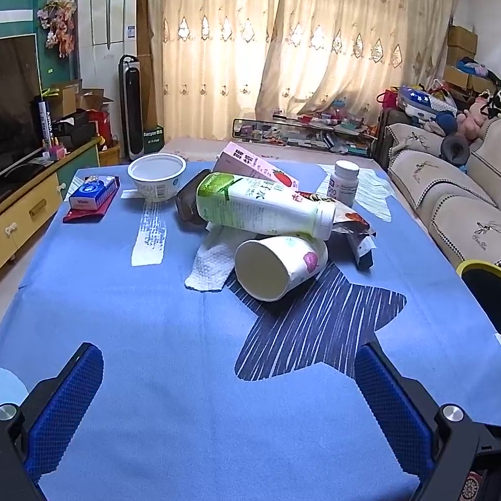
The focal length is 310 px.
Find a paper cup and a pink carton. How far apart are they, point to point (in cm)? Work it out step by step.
Paper cup: pixel (270, 266), depth ≈ 30.2 cm
Pink carton: pixel (233, 160), depth ≈ 41.6 cm
Difference across the image ≈ 15.1 cm
Depth difference = 41.6 − 30.2 = 11.4 cm
Total distance = √(difference across the image² + depth difference²) = √(15.1² + 11.4²) = 18.9 cm
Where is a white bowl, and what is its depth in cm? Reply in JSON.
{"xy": [164, 180], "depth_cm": 45.1}
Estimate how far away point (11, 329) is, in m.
0.276
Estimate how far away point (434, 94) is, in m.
1.973
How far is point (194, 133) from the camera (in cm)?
288.7
